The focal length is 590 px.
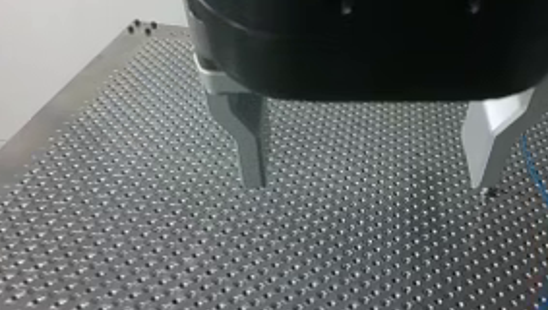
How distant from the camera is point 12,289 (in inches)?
21.94

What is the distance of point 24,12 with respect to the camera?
1.671 meters

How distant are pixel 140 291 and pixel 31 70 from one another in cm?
139.0

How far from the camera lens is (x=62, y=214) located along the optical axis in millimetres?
645

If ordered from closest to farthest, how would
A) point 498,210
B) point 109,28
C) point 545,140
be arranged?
1. point 498,210
2. point 545,140
3. point 109,28

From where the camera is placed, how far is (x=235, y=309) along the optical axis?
21.14 inches

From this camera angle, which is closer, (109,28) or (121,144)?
(121,144)

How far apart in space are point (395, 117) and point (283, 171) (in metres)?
0.211

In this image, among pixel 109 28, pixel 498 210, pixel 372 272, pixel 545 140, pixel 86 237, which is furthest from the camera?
pixel 109 28

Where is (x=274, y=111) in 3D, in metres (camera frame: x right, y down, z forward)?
(0.000, -0.062, 0.835)

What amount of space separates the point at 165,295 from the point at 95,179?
0.207 m

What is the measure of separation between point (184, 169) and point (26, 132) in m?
0.219

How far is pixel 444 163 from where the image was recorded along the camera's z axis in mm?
735

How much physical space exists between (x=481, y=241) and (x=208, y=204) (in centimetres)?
30.0

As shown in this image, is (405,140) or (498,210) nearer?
(498,210)

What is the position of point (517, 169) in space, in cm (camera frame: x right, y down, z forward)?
(31.0, 1.9, 72.6)

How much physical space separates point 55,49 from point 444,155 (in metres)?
1.303

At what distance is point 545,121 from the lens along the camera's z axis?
831mm

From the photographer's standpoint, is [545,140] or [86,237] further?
[545,140]

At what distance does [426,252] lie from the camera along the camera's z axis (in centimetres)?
60.0

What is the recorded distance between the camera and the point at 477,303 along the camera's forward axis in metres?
0.543

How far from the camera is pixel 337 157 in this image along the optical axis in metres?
0.742

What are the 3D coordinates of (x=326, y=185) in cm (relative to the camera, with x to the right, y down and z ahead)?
(6.2, 3.6, 69.5)
